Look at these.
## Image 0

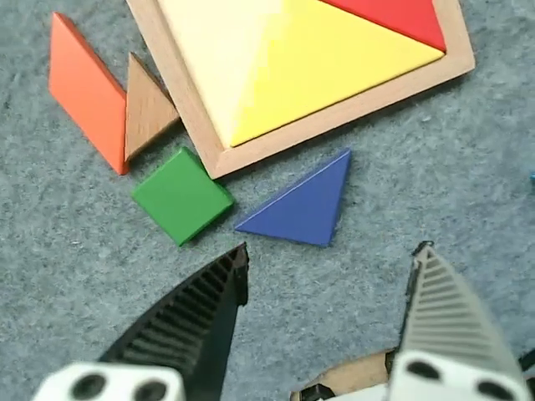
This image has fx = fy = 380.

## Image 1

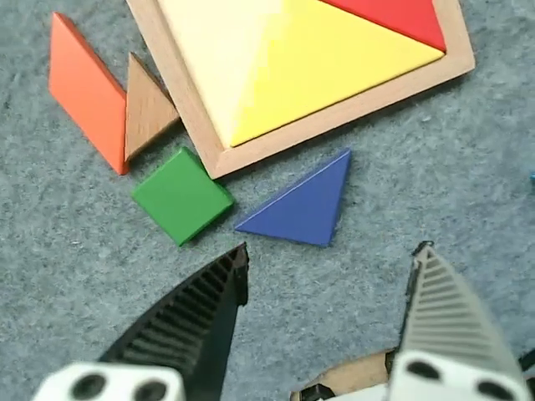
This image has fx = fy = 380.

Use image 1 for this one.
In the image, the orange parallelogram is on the left.
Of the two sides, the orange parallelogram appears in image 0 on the left.
